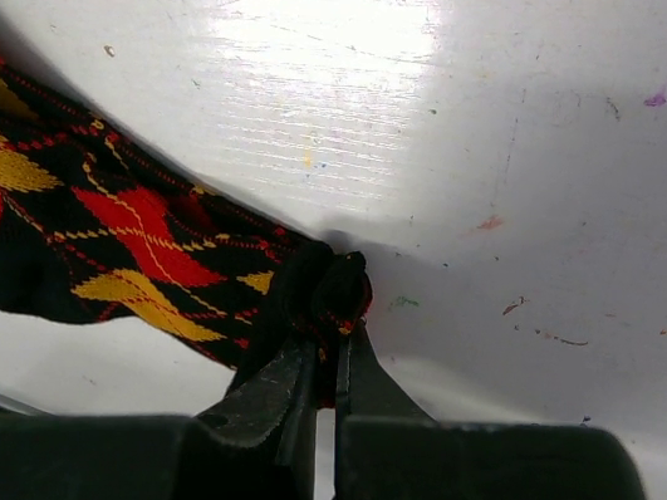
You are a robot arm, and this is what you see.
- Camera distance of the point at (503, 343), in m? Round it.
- Depth: 0.14 m.
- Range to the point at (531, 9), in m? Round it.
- I'd estimate 0.08 m.
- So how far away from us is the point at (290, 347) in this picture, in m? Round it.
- It's about 0.11 m away.
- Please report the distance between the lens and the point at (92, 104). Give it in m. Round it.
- Approximately 0.14 m.
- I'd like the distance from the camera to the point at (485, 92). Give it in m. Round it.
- The camera is 0.10 m from the point at (485, 92).
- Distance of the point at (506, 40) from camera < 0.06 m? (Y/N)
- N.
